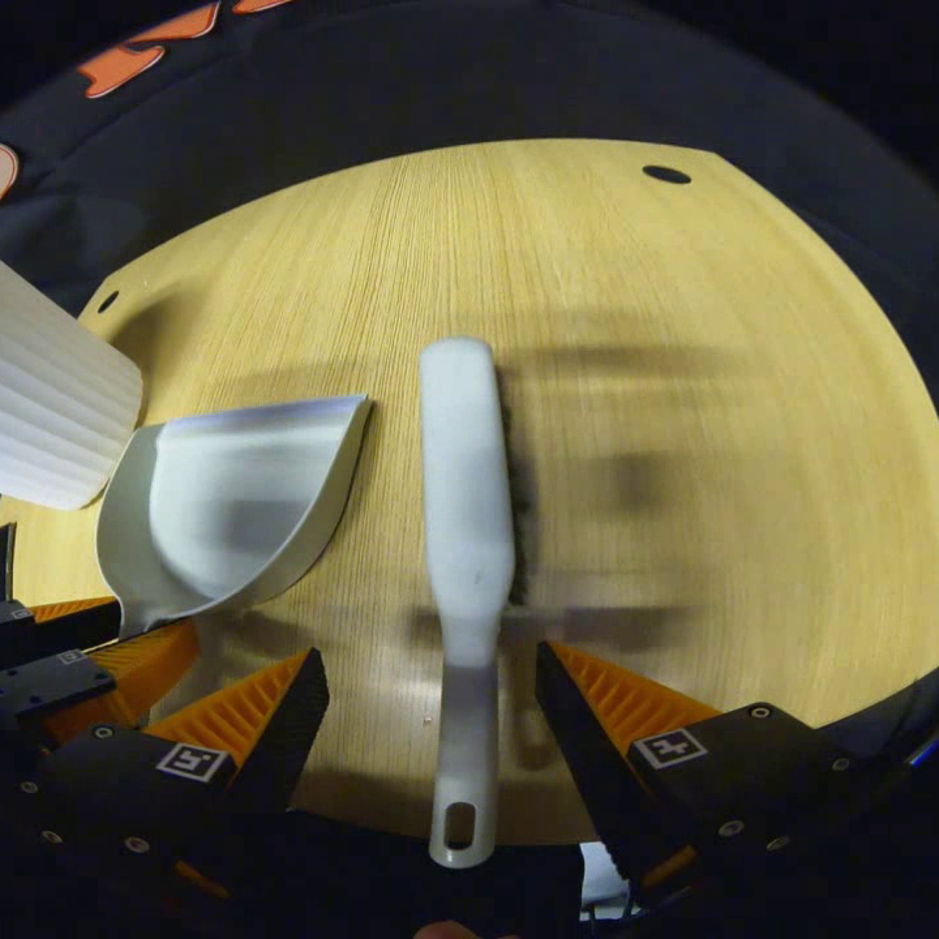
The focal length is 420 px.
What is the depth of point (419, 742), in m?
0.175
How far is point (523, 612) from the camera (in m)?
0.181
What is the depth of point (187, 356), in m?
0.323
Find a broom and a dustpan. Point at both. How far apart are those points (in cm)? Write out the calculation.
Broom: at (466, 522), depth ≈ 15.9 cm
Dustpan: at (228, 509), depth ≈ 24.9 cm
Gap in the image plane ≈ 13.9 cm
Depth gap = 24.9 - 15.9 = 9.0 cm
Distance = √(gap in the image plane² + depth gap²) = √(13.9² + 9.0²) = 16.6 cm
